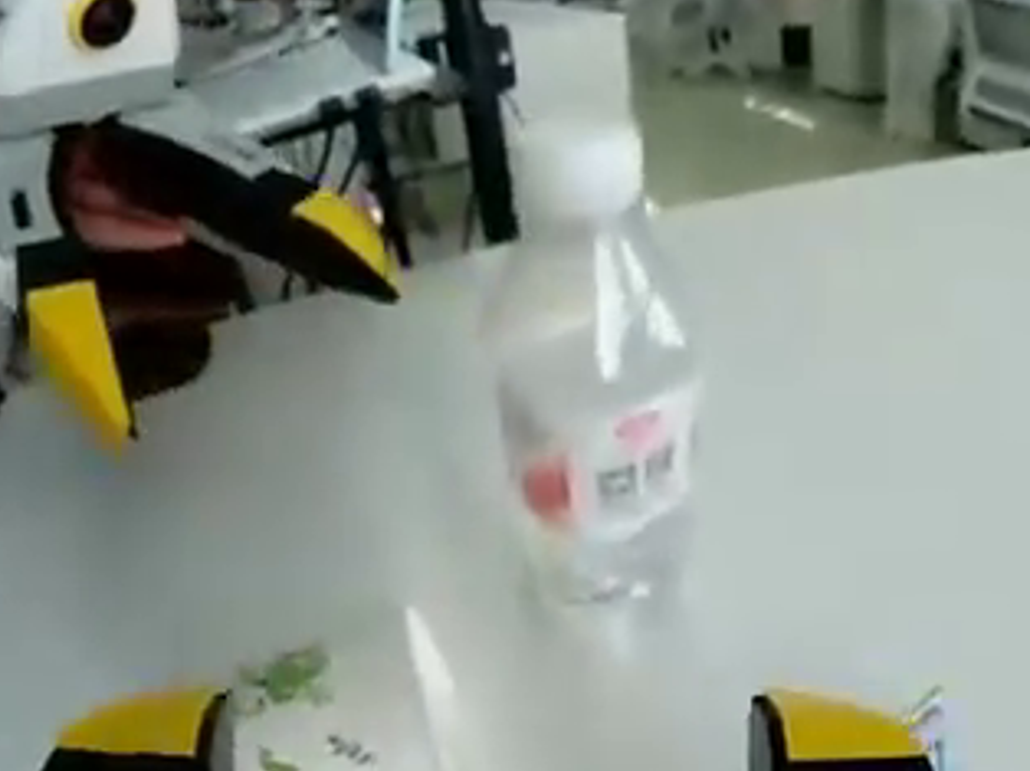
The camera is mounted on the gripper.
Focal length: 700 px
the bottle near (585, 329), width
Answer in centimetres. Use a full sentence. The real-world width of the bottle near (585, 329) is close to 5.2 cm.
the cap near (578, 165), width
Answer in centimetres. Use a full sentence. The real-world width of the cap near (578, 165) is close to 2.9 cm.
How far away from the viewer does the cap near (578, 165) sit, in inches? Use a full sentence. In camera coordinates, the cap near (578, 165) has a depth of 5.8 in.
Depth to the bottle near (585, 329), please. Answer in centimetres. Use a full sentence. Looking through the camera, the bottle near (585, 329) is about 16.5 cm away.
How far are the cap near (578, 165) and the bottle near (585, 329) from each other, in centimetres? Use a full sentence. The bottle near (585, 329) lies at a distance from the cap near (578, 165) of about 3.9 cm.
